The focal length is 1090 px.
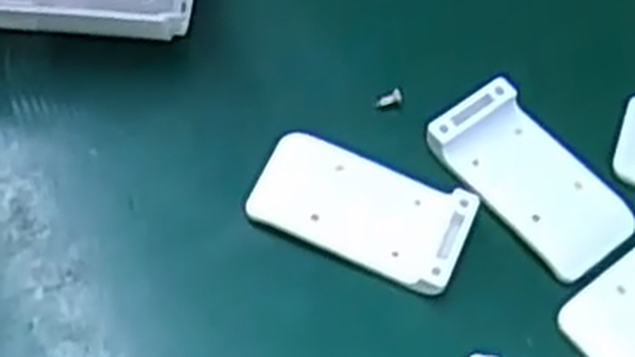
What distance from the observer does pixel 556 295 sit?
27.7 cm

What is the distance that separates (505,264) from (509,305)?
0.011 meters

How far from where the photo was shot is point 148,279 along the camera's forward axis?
0.272 m

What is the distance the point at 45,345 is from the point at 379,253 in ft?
0.278

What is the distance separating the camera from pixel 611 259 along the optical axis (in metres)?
0.281

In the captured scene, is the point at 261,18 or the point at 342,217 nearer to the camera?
the point at 342,217

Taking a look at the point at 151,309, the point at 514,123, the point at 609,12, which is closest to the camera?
the point at 151,309

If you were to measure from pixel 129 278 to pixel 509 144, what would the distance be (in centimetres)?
10.7

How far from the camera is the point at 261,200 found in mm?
283

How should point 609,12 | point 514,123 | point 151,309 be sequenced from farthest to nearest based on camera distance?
point 609,12
point 514,123
point 151,309

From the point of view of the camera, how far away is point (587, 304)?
10.81 inches

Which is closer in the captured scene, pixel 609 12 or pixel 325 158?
pixel 325 158

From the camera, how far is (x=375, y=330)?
0.889 ft

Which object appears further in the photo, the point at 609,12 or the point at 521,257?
the point at 609,12

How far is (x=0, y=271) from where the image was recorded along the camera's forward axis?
0.272 m

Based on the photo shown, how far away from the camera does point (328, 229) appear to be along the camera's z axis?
0.281 m

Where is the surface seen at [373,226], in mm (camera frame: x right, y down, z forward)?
(15, 12, 281)

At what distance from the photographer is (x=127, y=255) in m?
0.275

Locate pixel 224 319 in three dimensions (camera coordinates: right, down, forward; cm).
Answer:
(-2.3, 3.5, 26.9)

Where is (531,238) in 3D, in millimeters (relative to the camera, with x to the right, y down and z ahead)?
(56, 16, 284)

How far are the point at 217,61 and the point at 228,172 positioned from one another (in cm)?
4.2

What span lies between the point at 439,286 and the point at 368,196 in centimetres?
3.0
